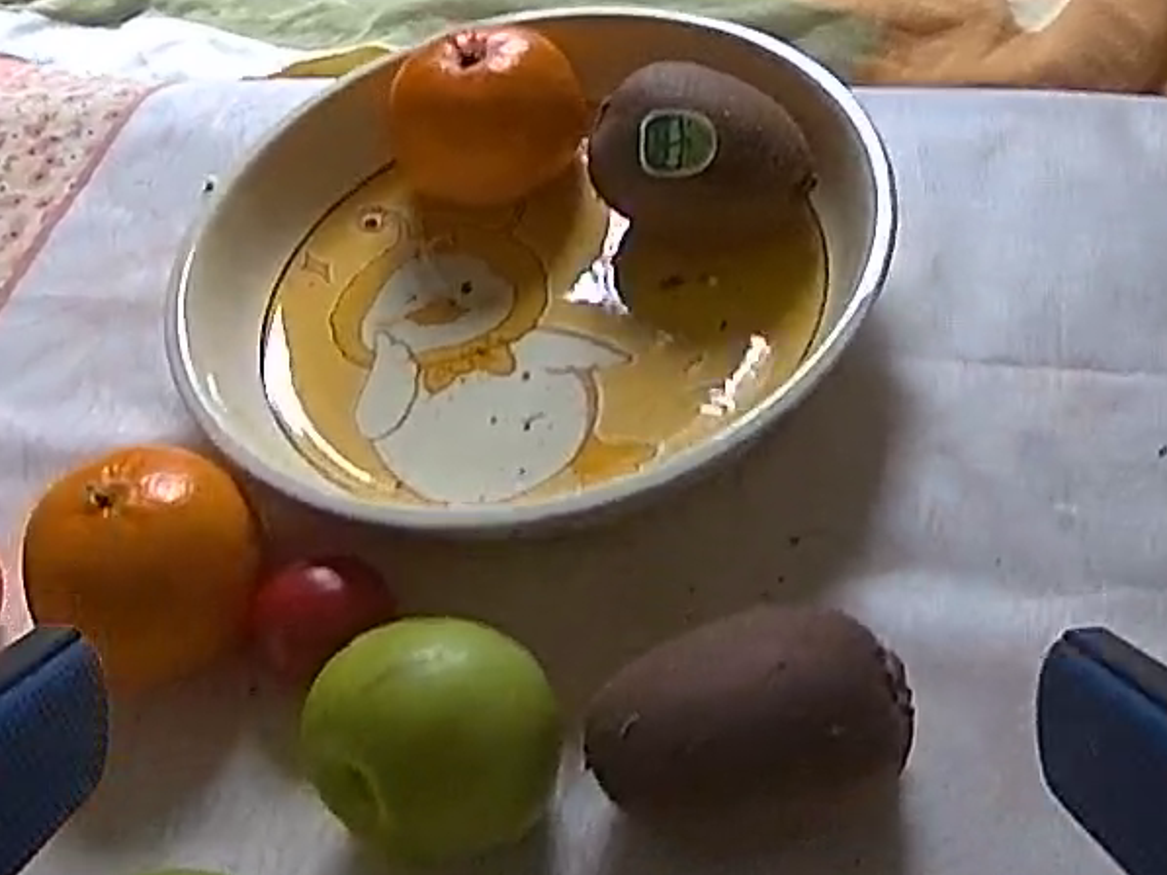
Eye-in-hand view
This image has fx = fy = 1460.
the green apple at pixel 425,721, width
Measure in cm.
About 5.3 cm across.
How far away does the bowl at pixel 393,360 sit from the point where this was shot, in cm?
It's 40.1 cm away.
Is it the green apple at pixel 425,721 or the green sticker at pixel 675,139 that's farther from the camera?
The green sticker, by depth.
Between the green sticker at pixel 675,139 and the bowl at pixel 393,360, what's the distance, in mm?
Somewhere around 98 mm.
